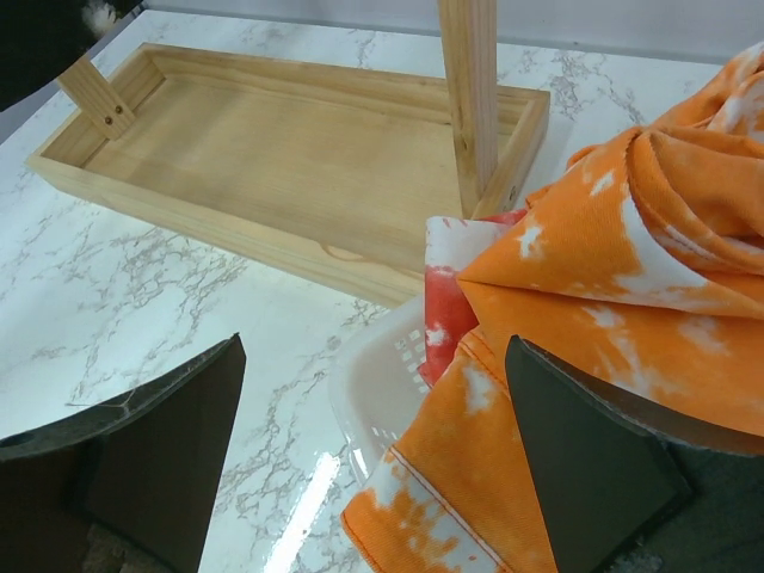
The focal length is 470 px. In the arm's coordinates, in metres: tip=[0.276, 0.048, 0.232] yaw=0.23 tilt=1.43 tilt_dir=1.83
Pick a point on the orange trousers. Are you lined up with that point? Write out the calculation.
Orange trousers: at (621, 288)
Where the gripper would land if it went straight down: (409, 419)
Error right in the picture: about 0.088 m
Error up in the picture: about 0.030 m
Picture right, in the arm's axes = (cos(yaw), sin(yaw)) = (cos(0.23), sin(0.23)) = (0.974, 0.228)
Picture up, in the arm's axes = (-sin(yaw), cos(yaw)) = (-0.228, 0.974)
Move = error right * picture right + error up * picture up = 0.088 * (0.974, 0.228) + 0.030 * (-0.228, 0.974) = (0.079, 0.049) m
New position = tip + move = (0.276, 0.048) + (0.079, 0.049) = (0.355, 0.097) m
Distance to move = sqrt(0.079^2 + 0.049^2) = 0.093 m
Lined up (within 0.02 m)? 0.093 >= 0.02, so no
